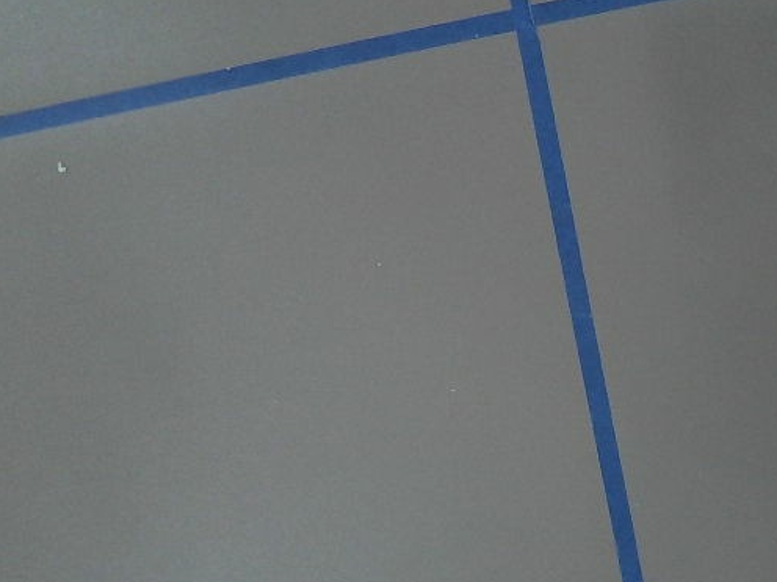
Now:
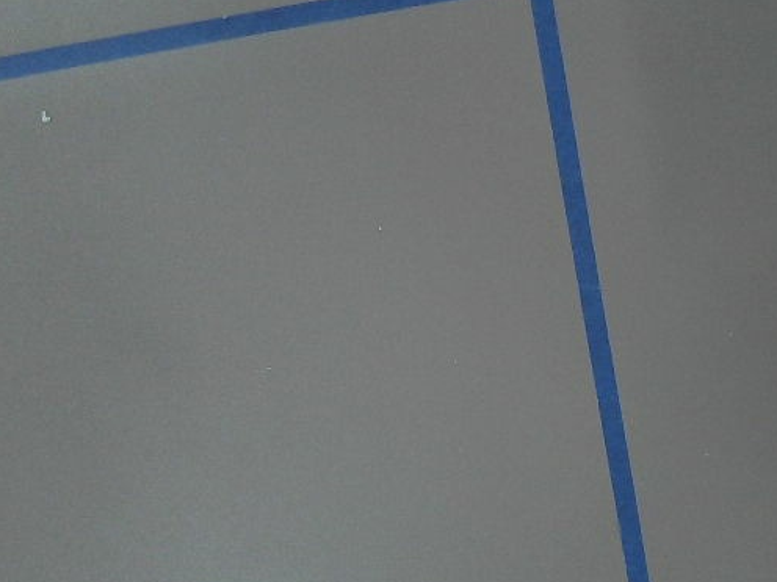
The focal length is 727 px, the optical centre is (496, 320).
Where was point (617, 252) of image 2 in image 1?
[608, 281]
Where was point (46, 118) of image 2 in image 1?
[61, 168]
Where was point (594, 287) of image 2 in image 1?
[586, 315]
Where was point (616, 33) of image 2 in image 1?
[600, 72]
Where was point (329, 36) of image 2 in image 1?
[327, 83]
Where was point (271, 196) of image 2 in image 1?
[275, 236]
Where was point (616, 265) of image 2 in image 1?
[607, 293]
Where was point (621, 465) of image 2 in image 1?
[617, 487]
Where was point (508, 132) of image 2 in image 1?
[499, 169]
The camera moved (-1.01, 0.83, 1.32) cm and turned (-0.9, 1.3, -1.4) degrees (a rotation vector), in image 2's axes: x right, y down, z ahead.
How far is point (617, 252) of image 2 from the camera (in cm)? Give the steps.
Match in image 1: (608, 281)
Lens distortion: small
Without the rotation = (608, 281) rotated by (0.9, -1.3, 1.4) degrees = (592, 272)
Shift in x = 592 - 617 = -25 px
Pixels from centre = 592 - 496 = 96 px
Depth = (focal length * move right - pixels from centre * move ahead) / shift = (727 * (-1.01) - 96 * 1.32) / (-25) = (-734.27 - 126.72) / (-25) = -860.99 / (-25) = 34.4 cm
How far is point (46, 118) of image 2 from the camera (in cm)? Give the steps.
Match in image 1: (61, 168)
Lens distortion: small
Without the rotation = (61, 168) rotated by (0.9, -1.3, 1.4) degrees = (41, 143)
Shift in y = 143 - 118 = 25 px
Pixels from centre = 143 - 320 = -177 px
Depth = (focal length * move down - pixels from centre * move ahead) / shift = (727 * 0.83 - (-177) * 1.32) / 25 = (603.41 - (-233.64)) / 25 = 837.05 / 25 = 33.5 cm
